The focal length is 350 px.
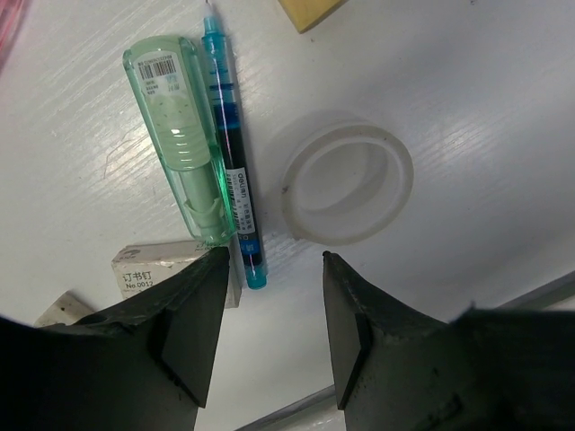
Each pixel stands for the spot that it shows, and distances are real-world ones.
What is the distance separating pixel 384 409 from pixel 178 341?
0.050 m

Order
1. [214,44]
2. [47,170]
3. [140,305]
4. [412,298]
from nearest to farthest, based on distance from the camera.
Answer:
1. [140,305]
2. [214,44]
3. [47,170]
4. [412,298]

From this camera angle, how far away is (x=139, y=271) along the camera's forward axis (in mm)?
161

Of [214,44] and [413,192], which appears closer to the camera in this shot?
[214,44]

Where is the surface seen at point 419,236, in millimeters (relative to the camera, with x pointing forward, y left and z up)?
(164, -61, -8)

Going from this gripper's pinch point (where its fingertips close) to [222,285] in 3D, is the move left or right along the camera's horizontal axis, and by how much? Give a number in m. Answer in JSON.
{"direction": "left", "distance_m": 0.020}

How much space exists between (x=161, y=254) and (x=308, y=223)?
7.0 cm

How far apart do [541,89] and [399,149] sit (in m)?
0.059

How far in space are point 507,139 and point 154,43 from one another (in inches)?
5.68

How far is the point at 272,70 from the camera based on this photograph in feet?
0.453

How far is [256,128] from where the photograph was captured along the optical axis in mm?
147

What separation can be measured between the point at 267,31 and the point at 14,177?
0.128 metres

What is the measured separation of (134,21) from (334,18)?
76mm

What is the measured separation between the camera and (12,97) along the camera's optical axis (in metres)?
0.143

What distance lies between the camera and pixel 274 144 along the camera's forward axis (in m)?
0.149

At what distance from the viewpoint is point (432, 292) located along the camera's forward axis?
0.176 m

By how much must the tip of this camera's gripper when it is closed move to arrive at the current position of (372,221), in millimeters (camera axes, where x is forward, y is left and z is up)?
(12, -45, 15)

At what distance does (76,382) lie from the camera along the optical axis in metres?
0.051

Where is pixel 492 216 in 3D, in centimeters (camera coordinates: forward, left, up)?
(16.0, -9.4, 0.1)

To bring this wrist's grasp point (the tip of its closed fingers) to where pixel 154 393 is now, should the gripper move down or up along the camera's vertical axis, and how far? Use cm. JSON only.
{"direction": "down", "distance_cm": 1.9}

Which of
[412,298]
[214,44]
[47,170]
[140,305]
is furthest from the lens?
[412,298]

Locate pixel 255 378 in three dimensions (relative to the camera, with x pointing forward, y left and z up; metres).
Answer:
(0.199, 0.018, -0.091)

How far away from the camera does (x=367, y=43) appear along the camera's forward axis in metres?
0.134

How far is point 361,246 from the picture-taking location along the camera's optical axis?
16.7 cm

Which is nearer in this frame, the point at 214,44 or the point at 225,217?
the point at 214,44

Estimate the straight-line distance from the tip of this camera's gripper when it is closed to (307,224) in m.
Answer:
0.024
